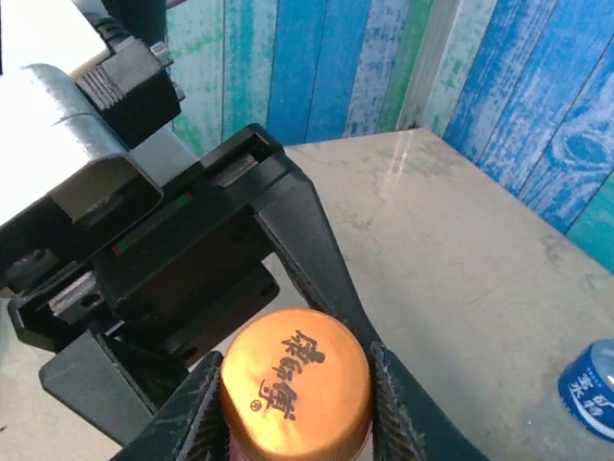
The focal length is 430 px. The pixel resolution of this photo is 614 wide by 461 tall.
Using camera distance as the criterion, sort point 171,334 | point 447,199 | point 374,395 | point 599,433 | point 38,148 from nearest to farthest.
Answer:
point 38,148 < point 374,395 < point 171,334 < point 599,433 < point 447,199

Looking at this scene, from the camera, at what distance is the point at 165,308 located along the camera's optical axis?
0.138 m

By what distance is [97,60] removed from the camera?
0.263ft

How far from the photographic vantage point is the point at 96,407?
113 mm

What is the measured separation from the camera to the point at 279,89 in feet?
2.329

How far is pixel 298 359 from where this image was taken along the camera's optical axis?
0.082 m

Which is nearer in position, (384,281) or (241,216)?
(241,216)

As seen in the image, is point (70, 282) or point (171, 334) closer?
point (70, 282)

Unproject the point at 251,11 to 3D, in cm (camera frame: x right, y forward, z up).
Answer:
(-7.9, 60.4, 31.4)

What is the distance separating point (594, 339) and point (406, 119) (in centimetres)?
53.5

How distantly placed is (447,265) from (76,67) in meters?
0.520

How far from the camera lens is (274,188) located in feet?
0.425

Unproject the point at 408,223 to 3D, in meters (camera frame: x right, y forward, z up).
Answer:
(0.140, 0.597, 0.010)

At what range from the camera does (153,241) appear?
12.9 cm

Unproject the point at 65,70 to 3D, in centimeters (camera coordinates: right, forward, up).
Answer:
(-4.5, 7.7, 3.0)

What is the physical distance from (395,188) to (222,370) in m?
0.603

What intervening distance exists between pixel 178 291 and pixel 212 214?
0.028 meters

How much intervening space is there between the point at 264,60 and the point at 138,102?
626 millimetres

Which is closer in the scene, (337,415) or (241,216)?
(337,415)

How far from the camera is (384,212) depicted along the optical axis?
2.000ft

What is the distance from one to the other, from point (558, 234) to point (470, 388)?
326mm

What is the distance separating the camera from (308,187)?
130 mm

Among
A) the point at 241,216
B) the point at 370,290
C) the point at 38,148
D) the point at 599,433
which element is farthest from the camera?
the point at 370,290
